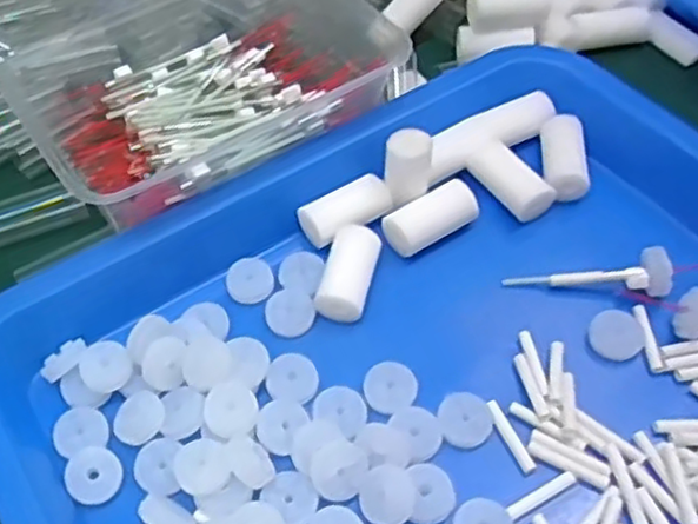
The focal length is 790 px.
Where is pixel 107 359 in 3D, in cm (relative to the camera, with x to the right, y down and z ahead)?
(-9.8, 4.0, 31.3)

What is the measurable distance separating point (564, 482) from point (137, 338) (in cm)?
17.0

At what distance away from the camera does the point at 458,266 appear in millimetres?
362

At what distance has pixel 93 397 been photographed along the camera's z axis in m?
0.31

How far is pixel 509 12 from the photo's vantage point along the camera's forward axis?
0.43m

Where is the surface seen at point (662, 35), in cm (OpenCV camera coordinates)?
(17.3, -12.6, 46.0)

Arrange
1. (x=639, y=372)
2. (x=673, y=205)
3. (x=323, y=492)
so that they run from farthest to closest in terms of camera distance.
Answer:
(x=673, y=205) > (x=639, y=372) > (x=323, y=492)

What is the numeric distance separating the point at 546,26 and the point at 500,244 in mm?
146

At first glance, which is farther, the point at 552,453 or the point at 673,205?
the point at 673,205

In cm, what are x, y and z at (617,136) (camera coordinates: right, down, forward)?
(12.6, -6.0, 38.9)

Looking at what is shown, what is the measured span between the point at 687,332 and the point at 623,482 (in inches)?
2.85

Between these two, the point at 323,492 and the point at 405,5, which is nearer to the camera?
the point at 323,492

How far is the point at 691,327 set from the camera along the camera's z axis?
330mm

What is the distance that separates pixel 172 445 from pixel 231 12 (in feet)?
0.84

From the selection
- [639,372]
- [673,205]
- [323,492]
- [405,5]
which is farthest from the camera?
[405,5]

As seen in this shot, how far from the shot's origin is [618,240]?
38.1 cm

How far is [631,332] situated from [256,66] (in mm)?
217

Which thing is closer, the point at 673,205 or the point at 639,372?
the point at 639,372

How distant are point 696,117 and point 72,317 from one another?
1.189ft

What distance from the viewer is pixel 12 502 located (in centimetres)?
26.3

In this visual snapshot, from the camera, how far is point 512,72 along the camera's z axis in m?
0.41

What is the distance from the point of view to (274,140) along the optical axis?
0.36 m

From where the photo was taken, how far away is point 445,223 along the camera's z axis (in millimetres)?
361
